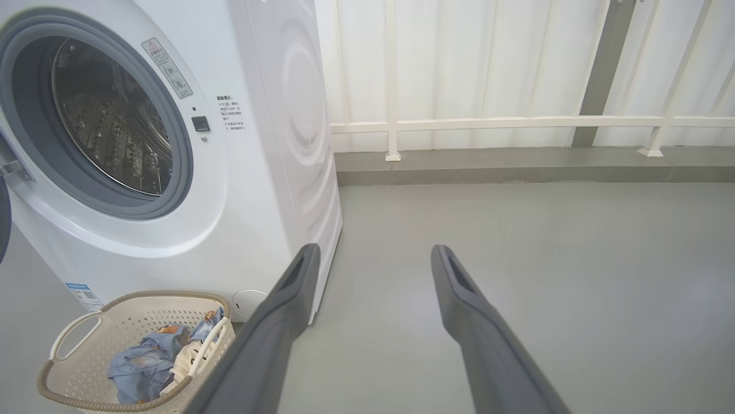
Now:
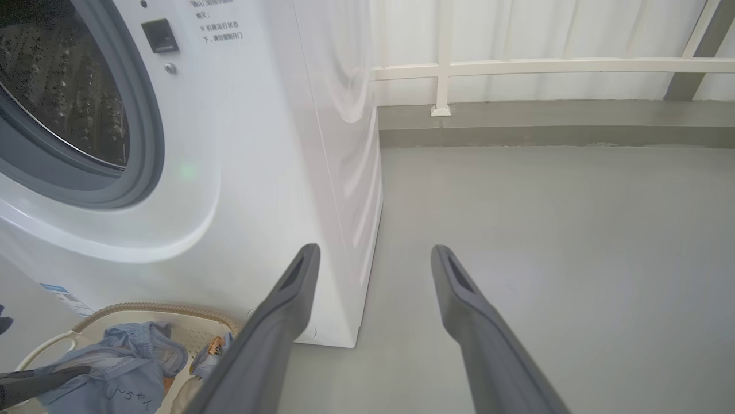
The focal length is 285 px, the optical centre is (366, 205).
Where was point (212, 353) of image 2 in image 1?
[206, 321]
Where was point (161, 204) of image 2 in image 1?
[181, 216]
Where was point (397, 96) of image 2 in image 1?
[360, 144]
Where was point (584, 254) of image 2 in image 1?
[486, 262]
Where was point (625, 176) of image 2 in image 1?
[529, 207]
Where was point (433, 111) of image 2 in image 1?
[386, 157]
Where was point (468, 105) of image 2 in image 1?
[417, 152]
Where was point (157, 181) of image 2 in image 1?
[180, 203]
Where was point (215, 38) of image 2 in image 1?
[231, 128]
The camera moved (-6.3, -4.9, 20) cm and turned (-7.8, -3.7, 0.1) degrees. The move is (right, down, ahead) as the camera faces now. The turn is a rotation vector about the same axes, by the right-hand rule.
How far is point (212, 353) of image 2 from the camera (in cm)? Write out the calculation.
Same point in image 1: (206, 321)
Lens distortion: small
Corrected for the turn = (206, 321) rotated by (7.8, 3.7, -0.1) degrees = (236, 275)
Parallax in y = 275 - 353 = -78 px
Pixels from centre = 275 - 205 = 70 px
Depth = (focal length * move down - pixels from centre * move ahead) / parallax = (285 * (-4.9) - 70 * 20) / (-78) = (-1396.5 - 1400) / (-78) = -2796.5 / (-78) = 35.9 cm
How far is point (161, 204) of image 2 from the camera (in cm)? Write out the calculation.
Same point in image 1: (181, 216)
Lens distortion: small
Corrected for the turn = (181, 216) rotated by (7.8, 3.7, -0.1) degrees = (205, 178)
Parallax in x = 205 - 161 = 44 px
Pixels from centre = 205 - 366 = -161 px
Depth = (focal length * move right - pixels from centre * move ahead) / parallax = (285 * (-6.3) - (-161) * 20) / 44 = (-1795.5 - (-3220)) / 44 = 1424.5 / 44 = 32.4 cm
